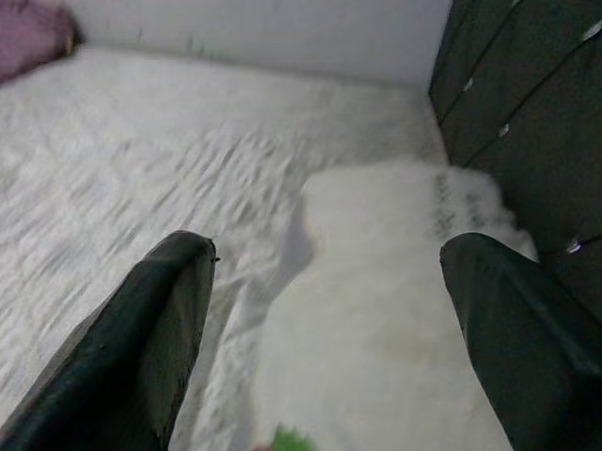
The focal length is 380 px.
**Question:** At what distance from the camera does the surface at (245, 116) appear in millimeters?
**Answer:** 1042 mm.

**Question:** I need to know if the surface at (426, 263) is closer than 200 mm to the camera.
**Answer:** No.

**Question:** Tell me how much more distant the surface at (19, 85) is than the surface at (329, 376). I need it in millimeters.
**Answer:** 783 mm.

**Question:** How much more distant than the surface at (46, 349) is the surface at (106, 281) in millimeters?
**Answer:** 91 mm.

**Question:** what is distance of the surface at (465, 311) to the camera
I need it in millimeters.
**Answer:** 95 mm.

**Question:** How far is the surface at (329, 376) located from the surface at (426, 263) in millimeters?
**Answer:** 147 mm.

